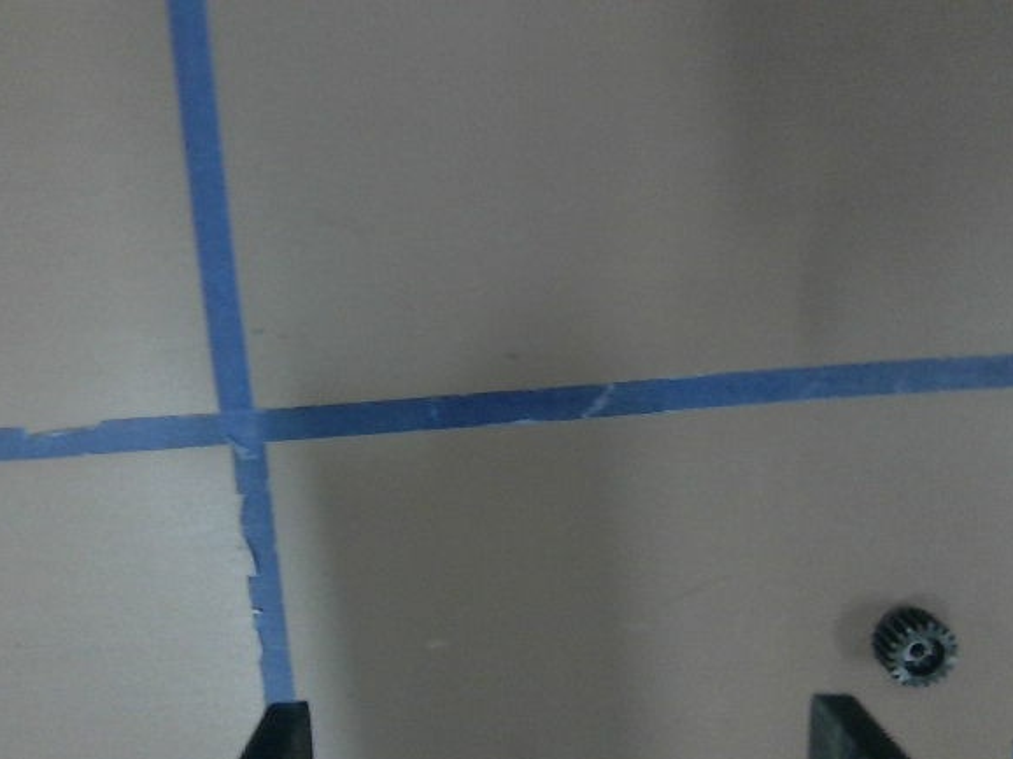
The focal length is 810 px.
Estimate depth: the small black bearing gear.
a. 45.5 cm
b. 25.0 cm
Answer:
b
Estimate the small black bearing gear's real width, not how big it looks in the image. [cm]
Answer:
2.7 cm
